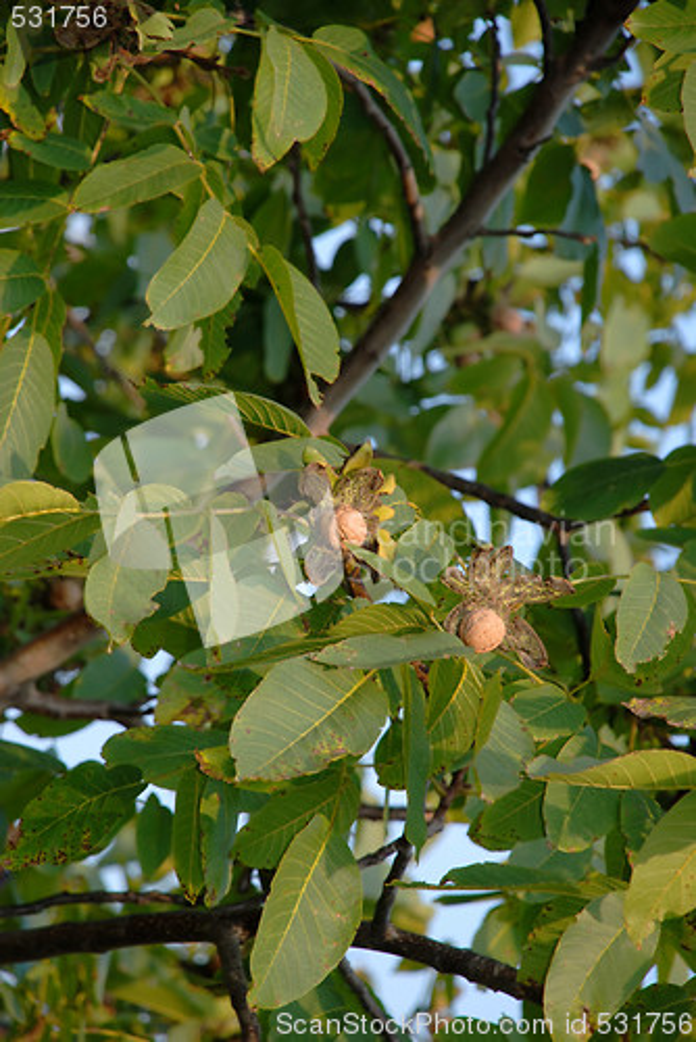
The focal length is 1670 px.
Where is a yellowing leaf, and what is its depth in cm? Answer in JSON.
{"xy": [199, 271], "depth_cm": 115.1}
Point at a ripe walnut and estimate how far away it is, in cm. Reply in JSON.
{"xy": [499, 603], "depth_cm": 110.5}
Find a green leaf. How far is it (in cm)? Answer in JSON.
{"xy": [307, 915], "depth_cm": 106.5}
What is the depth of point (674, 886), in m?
1.03
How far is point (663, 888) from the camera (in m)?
1.03
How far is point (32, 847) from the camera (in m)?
1.21
